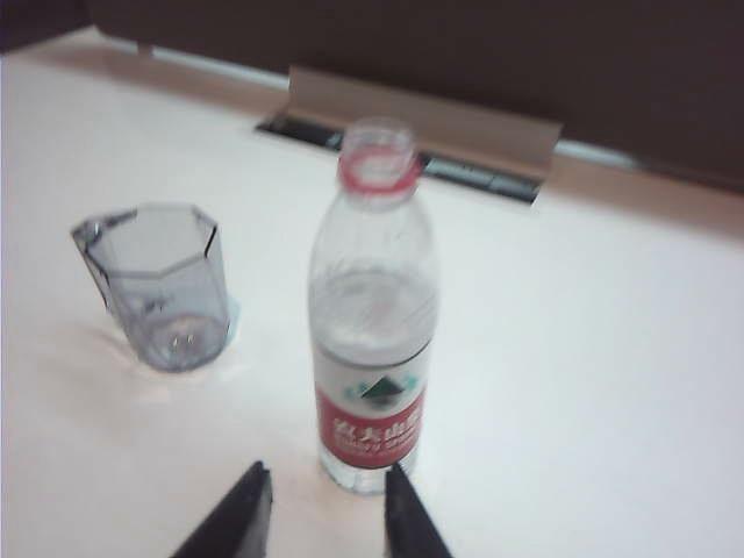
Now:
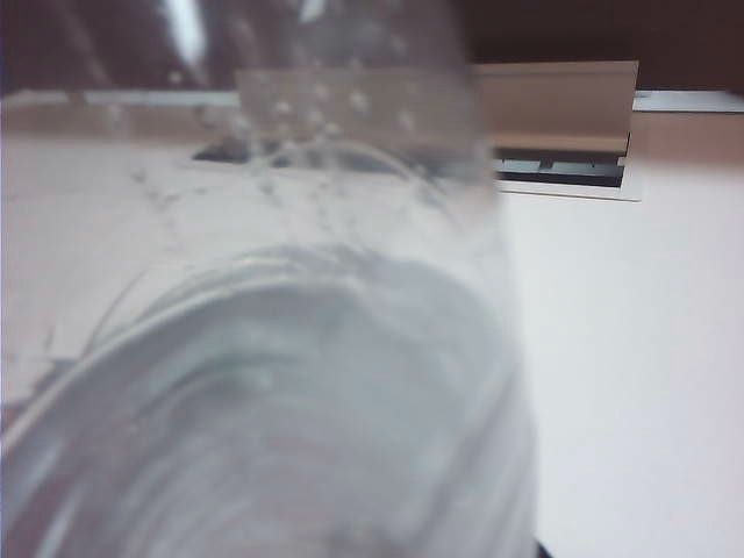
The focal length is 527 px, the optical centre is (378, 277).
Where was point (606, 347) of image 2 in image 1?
[495, 291]
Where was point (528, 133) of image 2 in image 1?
[488, 154]
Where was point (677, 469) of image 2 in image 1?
[509, 344]
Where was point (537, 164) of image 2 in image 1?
[488, 179]
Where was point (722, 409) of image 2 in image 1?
[538, 325]
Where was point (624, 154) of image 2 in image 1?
[542, 182]
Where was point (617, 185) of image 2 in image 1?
[532, 201]
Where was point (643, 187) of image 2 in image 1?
[545, 207]
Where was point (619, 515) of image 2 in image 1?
[479, 357]
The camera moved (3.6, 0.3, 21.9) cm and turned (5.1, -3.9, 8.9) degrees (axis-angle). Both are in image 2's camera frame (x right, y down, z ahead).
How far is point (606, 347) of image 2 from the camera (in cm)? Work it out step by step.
In image 1: (495, 291)
Lens distortion: small
With the camera's turn undone = (495, 291) rotated by (-5.1, 3.9, -8.9) degrees = (538, 317)
Parallax in x = 538 − 606 = -68 px
Pixels from centre = 538 − 378 = 160 px
Depth = (focal length × move right − pixels from centre × move ahead) ÷ parallax = (527 × 3.6 − 160 × 21.9) ÷ (-68) = (1897.2 − 3504) ÷ (-68) = -1606.8 ÷ (-68) = 23.6 cm
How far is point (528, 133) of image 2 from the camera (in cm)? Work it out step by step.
In image 1: (488, 154)
Lens distortion: small
With the camera's turn undone = (488, 154) rotated by (-5.1, 3.9, -8.9) degrees = (507, 183)
Parallax in y = 183 − 133 = 50 px
Pixels from centre = 183 − 277 = -94 px
Depth = (focal length × move down − pixels from centre × move ahead) ÷ parallax = (527 × 0.3 − (-94) × 21.9) ÷ 50 = (158.1 − (-2058.6)) ÷ 50 = 2216.7 ÷ 50 = 44.3 cm
